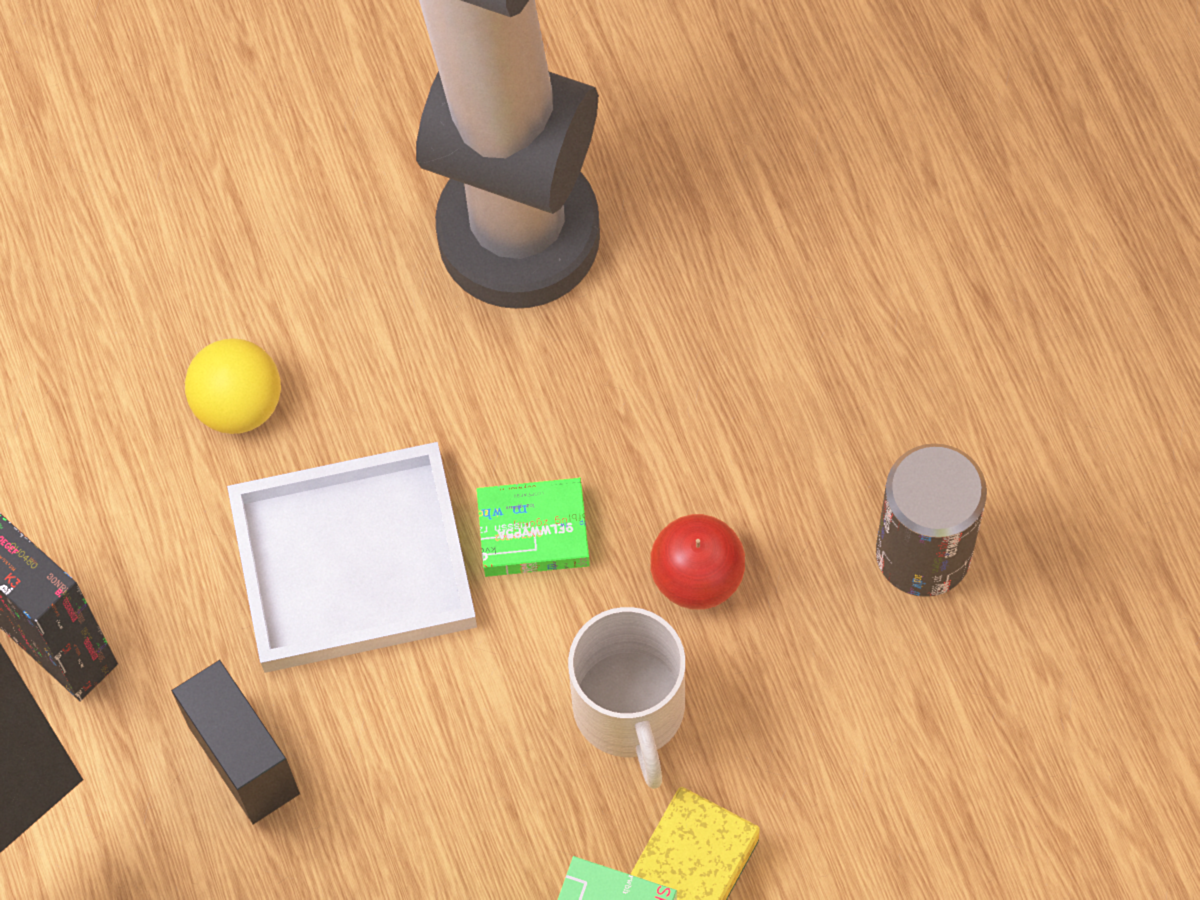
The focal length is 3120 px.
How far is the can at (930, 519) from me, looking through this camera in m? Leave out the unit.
2.03
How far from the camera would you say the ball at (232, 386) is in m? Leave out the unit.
2.14
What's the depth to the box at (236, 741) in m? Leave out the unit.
2.03
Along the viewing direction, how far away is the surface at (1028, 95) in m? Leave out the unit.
2.29
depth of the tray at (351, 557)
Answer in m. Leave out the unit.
2.16
